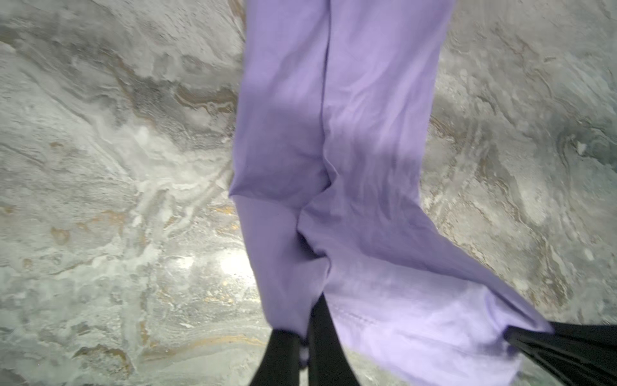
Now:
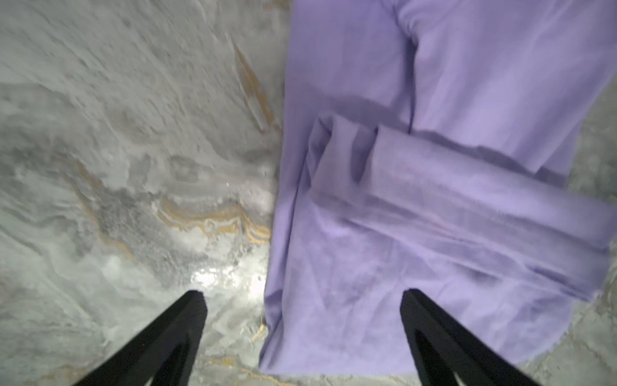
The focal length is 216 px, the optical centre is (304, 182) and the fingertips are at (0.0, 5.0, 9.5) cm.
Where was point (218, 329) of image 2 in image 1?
[220, 185]
